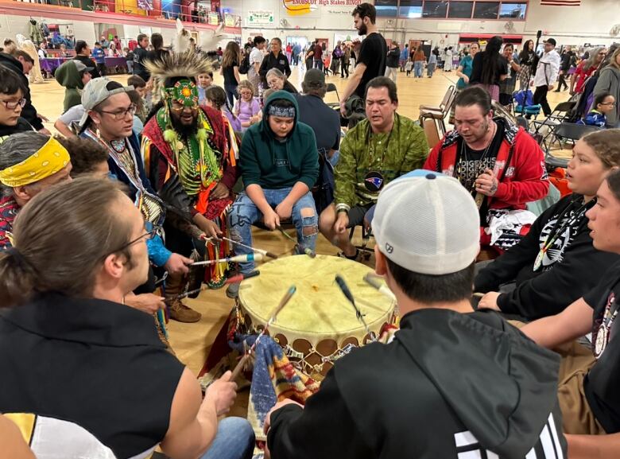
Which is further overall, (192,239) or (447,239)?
(192,239)

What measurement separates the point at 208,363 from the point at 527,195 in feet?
7.31

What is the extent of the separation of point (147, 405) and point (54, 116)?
30.0 ft

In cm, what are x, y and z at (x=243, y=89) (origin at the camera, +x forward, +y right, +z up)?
(525, -84, 176)

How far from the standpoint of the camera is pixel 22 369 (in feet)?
2.73

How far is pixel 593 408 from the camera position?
125 centimetres

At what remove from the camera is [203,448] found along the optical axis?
1091 mm

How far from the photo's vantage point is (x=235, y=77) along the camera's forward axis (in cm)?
673

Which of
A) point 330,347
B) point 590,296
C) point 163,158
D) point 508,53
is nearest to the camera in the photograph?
point 590,296

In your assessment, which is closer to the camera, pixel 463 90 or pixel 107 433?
pixel 107 433

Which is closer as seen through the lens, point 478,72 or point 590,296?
point 590,296

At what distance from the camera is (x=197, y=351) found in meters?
2.46

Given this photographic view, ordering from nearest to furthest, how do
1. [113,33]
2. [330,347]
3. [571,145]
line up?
1. [330,347]
2. [571,145]
3. [113,33]

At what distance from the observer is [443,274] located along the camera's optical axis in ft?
2.98

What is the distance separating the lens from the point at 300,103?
12.5ft

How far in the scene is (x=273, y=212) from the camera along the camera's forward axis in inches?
115

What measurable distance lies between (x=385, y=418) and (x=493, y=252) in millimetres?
2450

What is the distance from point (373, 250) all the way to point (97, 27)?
64.1ft

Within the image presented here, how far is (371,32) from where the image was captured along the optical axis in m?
4.09

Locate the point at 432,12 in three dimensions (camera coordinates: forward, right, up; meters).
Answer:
(23.38, 6.87, 12.15)

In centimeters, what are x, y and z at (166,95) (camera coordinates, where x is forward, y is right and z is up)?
(279, -96, 89)

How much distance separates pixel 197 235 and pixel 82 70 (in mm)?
3729

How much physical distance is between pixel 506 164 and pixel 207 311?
2.23m
